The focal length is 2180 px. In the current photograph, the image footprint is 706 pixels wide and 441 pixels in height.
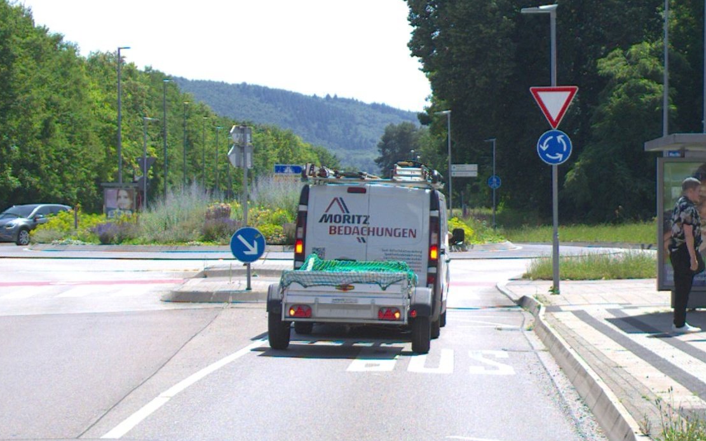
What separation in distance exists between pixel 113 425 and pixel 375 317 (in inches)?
307

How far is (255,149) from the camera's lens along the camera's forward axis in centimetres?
4640

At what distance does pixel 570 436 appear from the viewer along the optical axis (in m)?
15.6

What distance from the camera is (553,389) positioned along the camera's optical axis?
20287 millimetres

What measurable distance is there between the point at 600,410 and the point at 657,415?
254 cm

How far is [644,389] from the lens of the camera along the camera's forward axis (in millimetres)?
18101

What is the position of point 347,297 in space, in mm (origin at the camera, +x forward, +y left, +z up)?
(23103, 56, -813)

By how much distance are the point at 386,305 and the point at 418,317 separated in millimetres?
370

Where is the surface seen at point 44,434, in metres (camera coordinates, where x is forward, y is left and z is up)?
(15.15, 2.14, -1.48)

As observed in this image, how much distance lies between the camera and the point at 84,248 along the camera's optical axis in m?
59.3

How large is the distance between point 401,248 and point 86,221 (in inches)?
1536

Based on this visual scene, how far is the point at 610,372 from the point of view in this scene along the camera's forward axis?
65.4 ft

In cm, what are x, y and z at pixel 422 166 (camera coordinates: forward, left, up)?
(2658, -84, 65)

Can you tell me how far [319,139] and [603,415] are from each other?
62.7 m

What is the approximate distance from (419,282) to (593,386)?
378 centimetres

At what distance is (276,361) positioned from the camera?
23.2 m

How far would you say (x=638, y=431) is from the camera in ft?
48.8

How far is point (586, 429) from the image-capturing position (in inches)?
644
